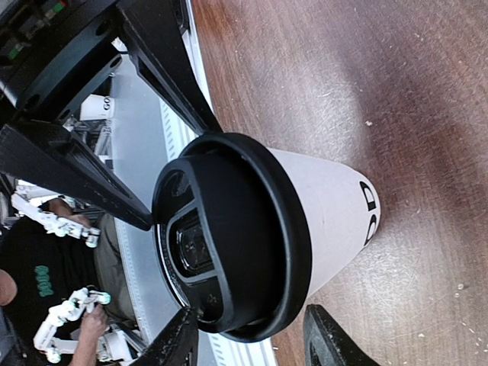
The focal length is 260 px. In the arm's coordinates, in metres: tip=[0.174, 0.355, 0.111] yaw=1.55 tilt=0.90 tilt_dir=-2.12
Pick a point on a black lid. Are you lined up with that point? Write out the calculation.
Black lid: at (234, 247)
Spot straight below the gripper: (251, 319)
Gap right in the image ~ 0.012 m (as if seen from straight overhead; perspective puts the point's pixel left of the landing spot)
Gap up in the image ~ 0.036 m
Image right, in the arm's axes = (cos(yaw), sin(yaw)) = (cos(1.55), sin(1.55)) = (0.021, 1.000)
Image up, in the arm's axes = (-sin(yaw), cos(yaw)) = (-1.000, 0.021)
Move = gap right * image right + gap up * image up = 0.012 * (0.021, 1.000) + 0.036 * (-1.000, 0.021) = (-0.036, 0.013) m
Goal = tip + move = (0.174, 0.355) + (-0.036, 0.013) = (0.138, 0.368) m
Length of the move = sqrt((-0.036)**2 + 0.013**2) = 0.038 m
Lined up (within 0.02 m)? 0.038 >= 0.02, so no
